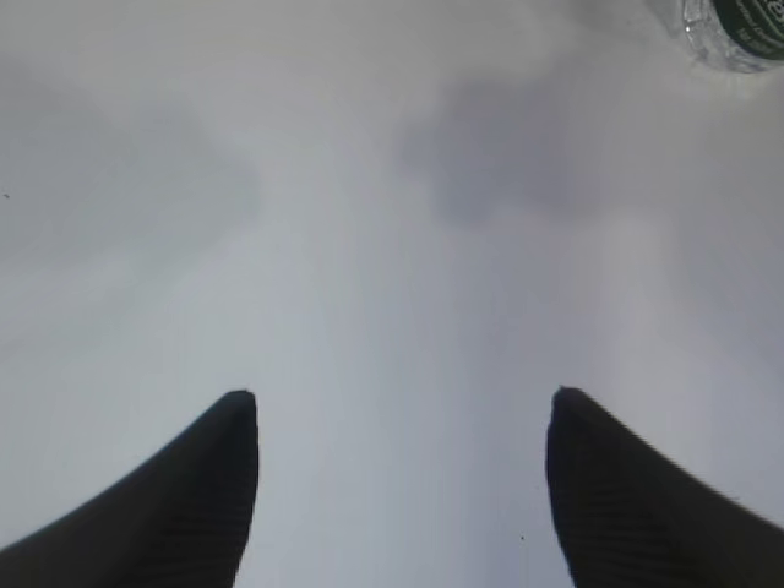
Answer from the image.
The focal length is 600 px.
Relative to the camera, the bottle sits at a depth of 25 centimetres.
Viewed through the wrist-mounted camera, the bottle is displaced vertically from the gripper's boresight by 7 centimetres up.
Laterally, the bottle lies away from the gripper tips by 14 centimetres right.
